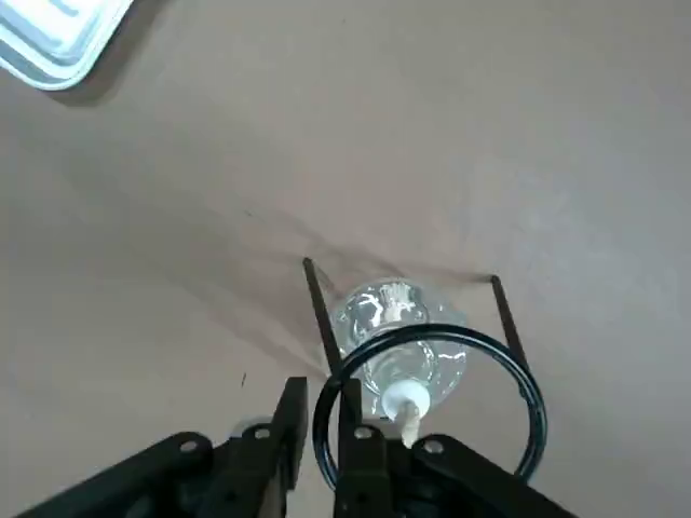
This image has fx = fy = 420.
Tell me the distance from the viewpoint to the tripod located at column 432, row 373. Relative to the camera, the tripod located at column 432, row 373 sits at a depth of 207 mm.
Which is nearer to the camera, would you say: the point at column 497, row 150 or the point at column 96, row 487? For the point at column 497, row 150 versus the point at column 96, row 487, closer to the camera is the point at column 96, row 487.
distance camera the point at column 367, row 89 The estimated depth of the point at column 367, row 89 from the camera is 238 mm.
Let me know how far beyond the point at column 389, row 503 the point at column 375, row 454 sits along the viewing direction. The difference in camera distance, the point at column 375, row 454 minus the point at column 389, row 503, is 22 mm.
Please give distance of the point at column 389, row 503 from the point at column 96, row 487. A string stretched from the point at column 389, row 503 to the point at column 96, row 487 would measure 62 mm.
